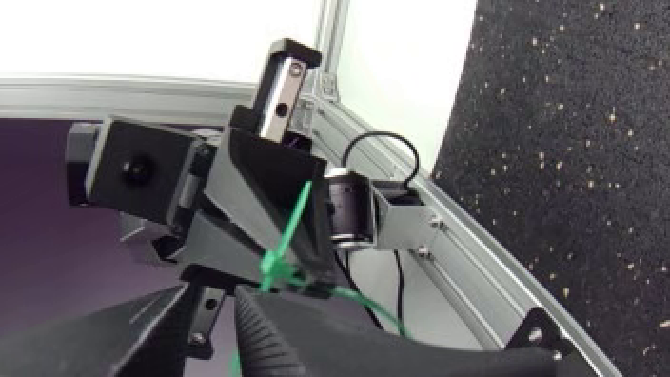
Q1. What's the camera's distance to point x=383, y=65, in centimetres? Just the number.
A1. 64.4

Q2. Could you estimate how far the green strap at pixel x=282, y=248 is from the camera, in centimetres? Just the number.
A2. 13.0

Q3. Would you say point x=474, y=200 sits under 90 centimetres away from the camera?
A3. yes

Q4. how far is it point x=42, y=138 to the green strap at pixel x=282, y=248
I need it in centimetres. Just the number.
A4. 257.1

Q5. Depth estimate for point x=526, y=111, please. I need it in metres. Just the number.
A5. 0.388

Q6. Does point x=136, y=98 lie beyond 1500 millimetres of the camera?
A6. no

